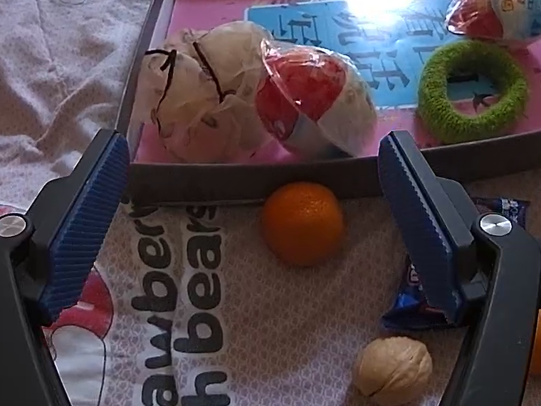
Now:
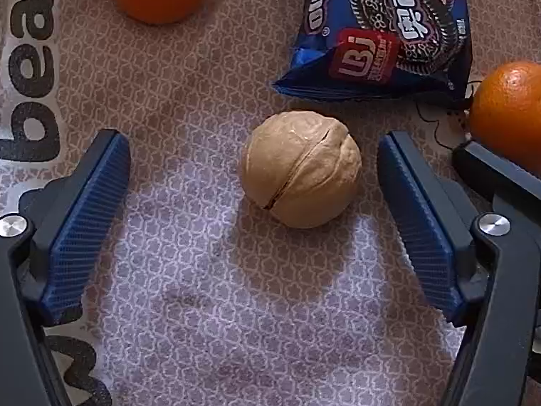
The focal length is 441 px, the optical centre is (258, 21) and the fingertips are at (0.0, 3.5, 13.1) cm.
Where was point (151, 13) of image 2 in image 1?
[299, 261]
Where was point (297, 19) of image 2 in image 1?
[401, 265]
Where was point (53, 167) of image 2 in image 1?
[217, 357]
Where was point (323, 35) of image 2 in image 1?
[418, 289]
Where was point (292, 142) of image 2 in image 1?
[390, 362]
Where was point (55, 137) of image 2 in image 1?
[219, 337]
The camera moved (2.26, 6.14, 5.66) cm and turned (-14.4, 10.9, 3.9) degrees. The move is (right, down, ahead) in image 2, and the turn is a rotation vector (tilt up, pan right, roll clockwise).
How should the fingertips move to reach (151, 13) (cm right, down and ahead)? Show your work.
Match in image 1: (299, 261)
Lens distortion: too large to triangulate
Depth by eye ≈ 13.7 cm
Right of the camera = (x − centre x) × depth / focal length = (151 − 258) × 13.7 / 441 = -3.3 cm
Down from the camera = (y − centre y) × depth / focal length = (13 − 21) × 13.7 / 441 = -0.2 cm
From the fingertips = (right, down, depth) − fingertips = (-3.3, -0.2, 13.7) − (0.0, 3.5, 13.1) = (-3.3, -3.7, 0.6) cm
Is that point where the fingertips would close? no
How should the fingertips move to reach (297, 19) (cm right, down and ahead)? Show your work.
Match in image 1: (401, 265)
Lens distortion: too large to triangulate
Depth by eye ≈ 14.8 cm
Right of the camera = (x − centre x) × depth / focal length = (297 − 258) × 14.8 / 441 = 1.3 cm
Down from the camera = (y − centre y) × depth / focal length = (19 − 21) × 14.8 / 441 = -0.1 cm
From the fingertips = (right, down, depth) − fingertips = (1.3, -0.1, 14.8) − (0.0, 3.5, 13.1) = (1.3, -3.6, 1.7) cm
Is that point where the fingertips would close? no
